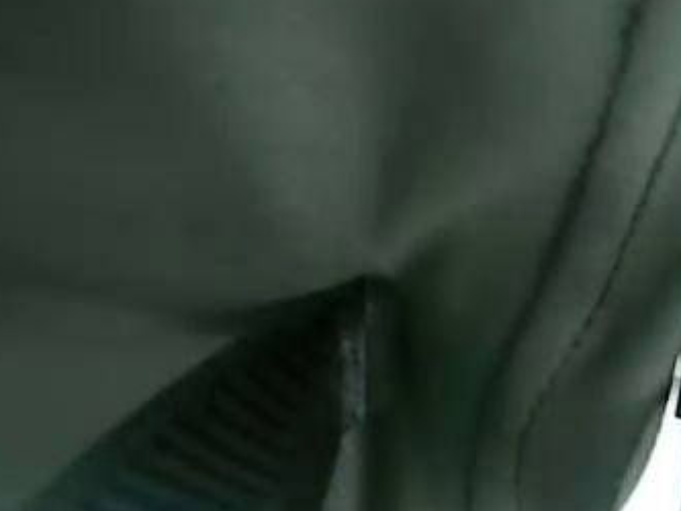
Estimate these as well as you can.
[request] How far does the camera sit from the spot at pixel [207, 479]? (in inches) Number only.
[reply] 3.8
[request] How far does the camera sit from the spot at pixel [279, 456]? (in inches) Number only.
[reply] 3.9
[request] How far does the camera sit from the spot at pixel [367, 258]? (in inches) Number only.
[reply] 4.6
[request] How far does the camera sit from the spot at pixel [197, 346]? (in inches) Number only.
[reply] 5.0
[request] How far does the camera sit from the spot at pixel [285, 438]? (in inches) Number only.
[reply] 4.0
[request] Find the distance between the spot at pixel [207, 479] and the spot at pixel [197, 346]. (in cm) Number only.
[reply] 3.3
